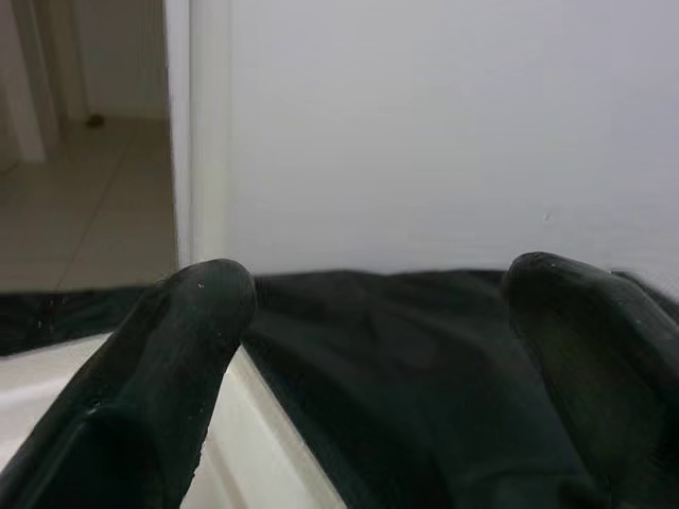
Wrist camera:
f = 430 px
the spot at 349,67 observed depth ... 0.442 m
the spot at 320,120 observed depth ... 0.454 m
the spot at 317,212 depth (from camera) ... 0.487 m
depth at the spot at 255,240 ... 0.470 m
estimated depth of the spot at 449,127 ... 0.504 m
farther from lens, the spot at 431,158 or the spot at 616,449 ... the spot at 431,158
